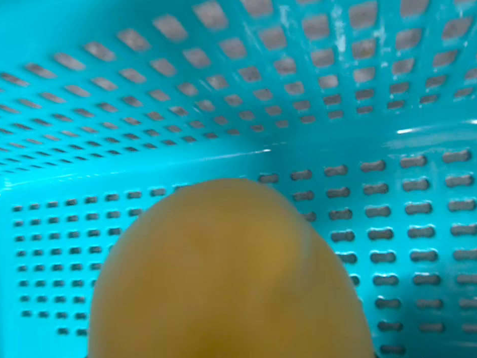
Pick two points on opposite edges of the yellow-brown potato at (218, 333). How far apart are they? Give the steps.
Actual span ≈ 5.9 cm
Opposite edges: (90, 333), (369, 333)
Apparent span = 369 − 90 = 279 px
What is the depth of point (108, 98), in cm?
11.3
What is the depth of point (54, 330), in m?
0.21
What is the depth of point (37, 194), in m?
0.21
